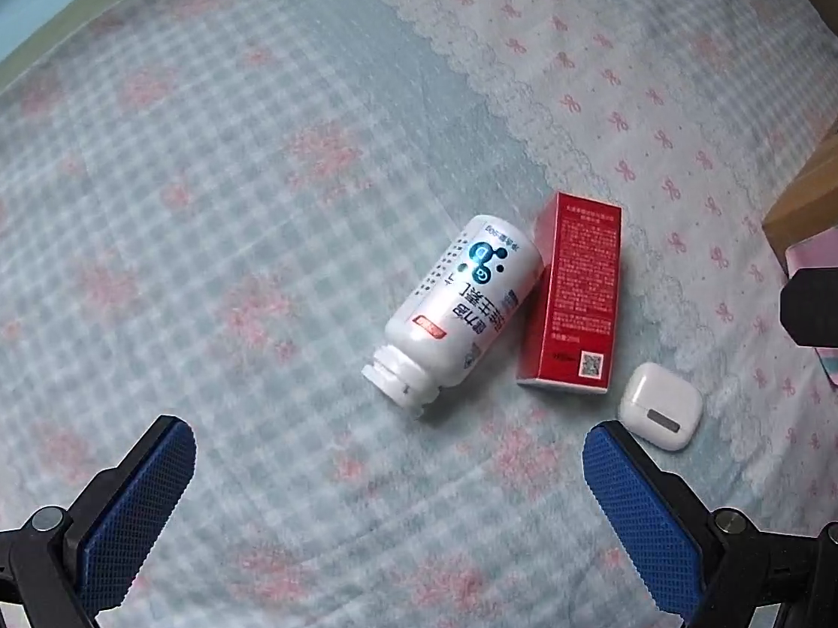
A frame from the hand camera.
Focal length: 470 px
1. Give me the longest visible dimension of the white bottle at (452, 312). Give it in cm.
approximately 10.6 cm
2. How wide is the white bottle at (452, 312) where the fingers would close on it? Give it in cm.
approximately 4.8 cm
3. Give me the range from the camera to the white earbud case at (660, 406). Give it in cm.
approximately 23.7 cm
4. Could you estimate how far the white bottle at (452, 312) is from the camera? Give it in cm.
approximately 22.0 cm
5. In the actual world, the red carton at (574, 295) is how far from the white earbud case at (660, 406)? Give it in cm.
approximately 9.3 cm
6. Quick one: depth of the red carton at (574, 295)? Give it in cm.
approximately 22.8 cm
